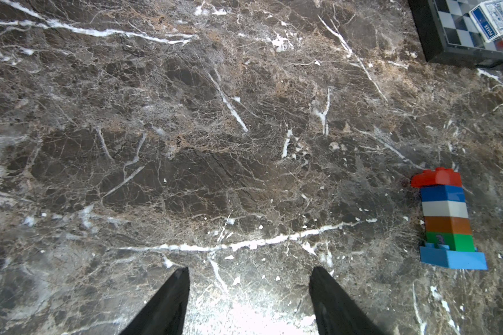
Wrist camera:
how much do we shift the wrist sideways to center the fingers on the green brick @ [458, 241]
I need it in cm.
right: 26.3 cm

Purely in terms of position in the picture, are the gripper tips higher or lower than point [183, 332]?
higher

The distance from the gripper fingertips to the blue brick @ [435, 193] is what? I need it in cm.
30.8 cm

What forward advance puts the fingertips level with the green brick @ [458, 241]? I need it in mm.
111 mm

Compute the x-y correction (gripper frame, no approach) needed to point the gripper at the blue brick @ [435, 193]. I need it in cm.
right: 25.8 cm, down: 6.2 cm

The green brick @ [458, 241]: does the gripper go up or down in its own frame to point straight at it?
down

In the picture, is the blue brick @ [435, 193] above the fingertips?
yes

